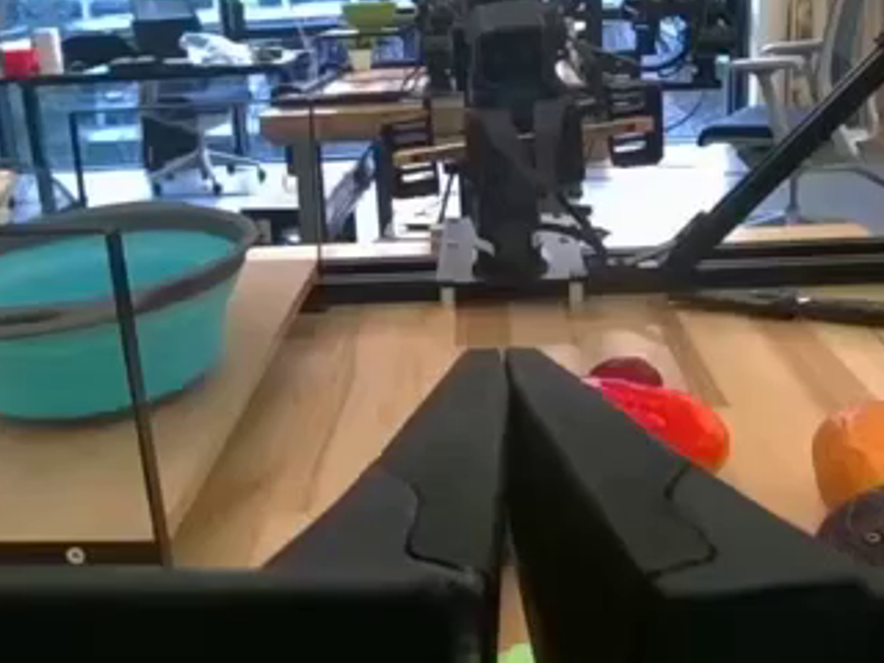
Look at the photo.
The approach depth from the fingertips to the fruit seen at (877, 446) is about 0.25 metres.
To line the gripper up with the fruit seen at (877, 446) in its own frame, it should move 0.19 metres to the right and 0.17 metres down.
